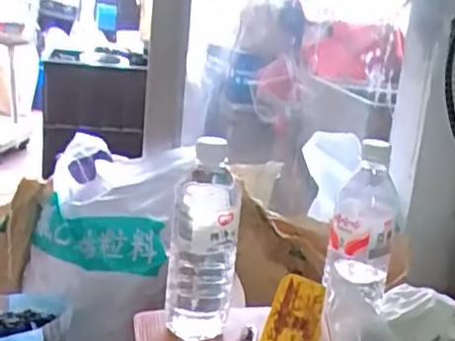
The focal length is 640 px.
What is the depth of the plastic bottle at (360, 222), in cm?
68.2
